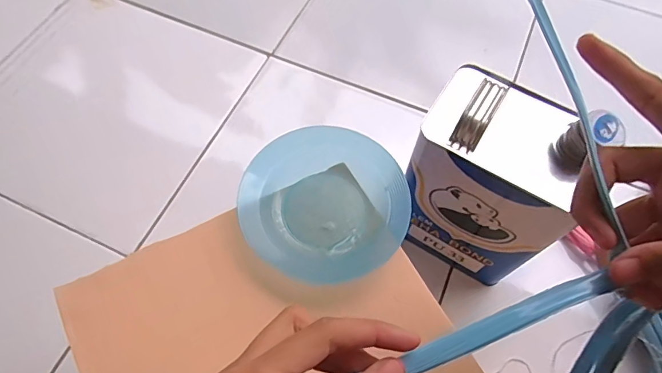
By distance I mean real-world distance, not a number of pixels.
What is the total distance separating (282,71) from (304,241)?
465 mm

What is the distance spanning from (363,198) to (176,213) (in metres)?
0.367

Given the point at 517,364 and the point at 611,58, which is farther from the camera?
the point at 517,364

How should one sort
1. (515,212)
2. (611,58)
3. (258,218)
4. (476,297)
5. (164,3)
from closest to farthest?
(611,58) < (258,218) < (515,212) < (476,297) < (164,3)

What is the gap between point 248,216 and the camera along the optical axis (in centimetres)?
33.3

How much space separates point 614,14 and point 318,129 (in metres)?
0.763

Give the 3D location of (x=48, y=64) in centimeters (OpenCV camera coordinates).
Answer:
(-42.0, -18.2, 64.7)

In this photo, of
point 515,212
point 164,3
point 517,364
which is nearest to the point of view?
point 515,212

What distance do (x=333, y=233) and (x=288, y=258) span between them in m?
0.040

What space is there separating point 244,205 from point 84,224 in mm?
395

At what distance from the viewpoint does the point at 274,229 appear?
336mm

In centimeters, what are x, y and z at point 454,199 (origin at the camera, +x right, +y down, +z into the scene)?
(12.8, 1.4, 45.2)

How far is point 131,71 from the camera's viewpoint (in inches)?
26.90

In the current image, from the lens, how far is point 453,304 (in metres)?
0.609

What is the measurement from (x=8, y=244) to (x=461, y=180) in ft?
2.592

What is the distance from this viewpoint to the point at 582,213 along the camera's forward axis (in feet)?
0.665

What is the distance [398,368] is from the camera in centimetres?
19.4

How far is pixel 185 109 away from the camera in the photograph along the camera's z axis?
2.303 ft

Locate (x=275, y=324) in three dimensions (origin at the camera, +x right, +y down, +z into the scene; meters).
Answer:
(-0.027, 0.066, 0.209)

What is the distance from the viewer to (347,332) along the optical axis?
189 mm

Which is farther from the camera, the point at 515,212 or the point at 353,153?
the point at 515,212

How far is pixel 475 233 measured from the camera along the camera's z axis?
47.8 centimetres

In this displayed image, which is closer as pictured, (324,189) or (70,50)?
(324,189)
